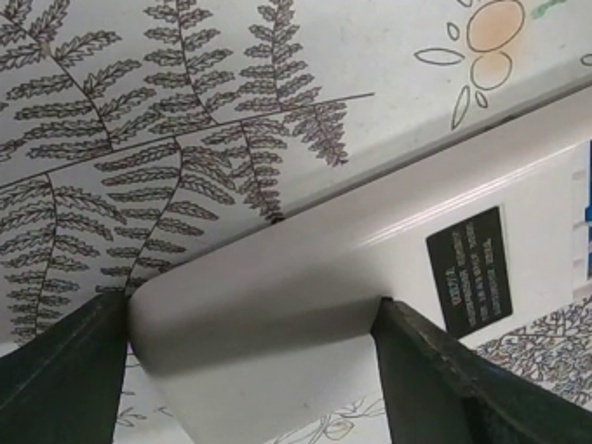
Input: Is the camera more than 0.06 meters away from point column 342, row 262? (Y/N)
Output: Y
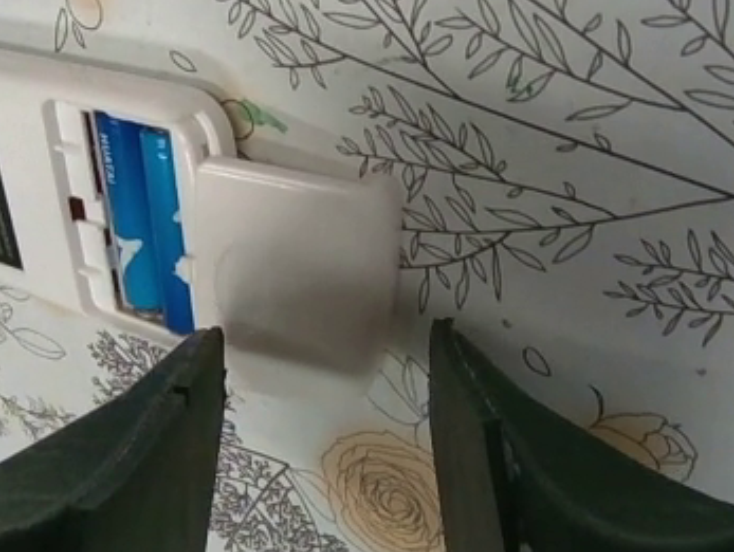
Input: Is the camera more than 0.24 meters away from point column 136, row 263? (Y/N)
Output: N
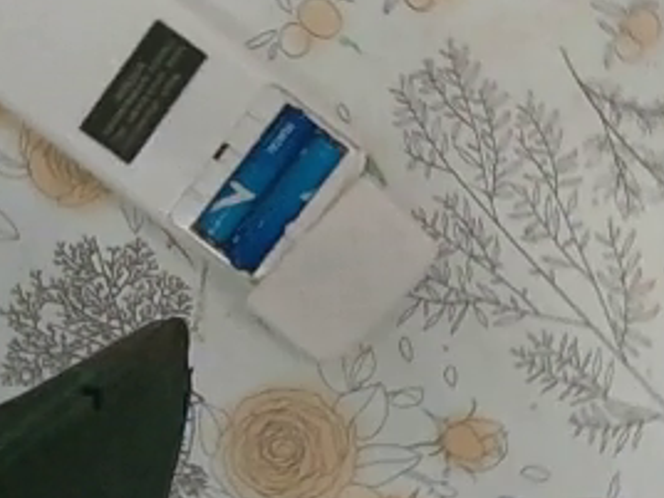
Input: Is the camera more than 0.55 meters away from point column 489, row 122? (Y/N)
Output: N
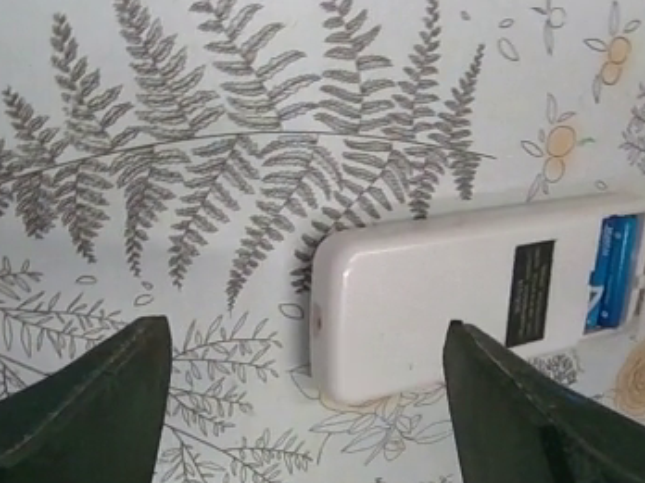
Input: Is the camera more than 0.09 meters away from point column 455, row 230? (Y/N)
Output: Y
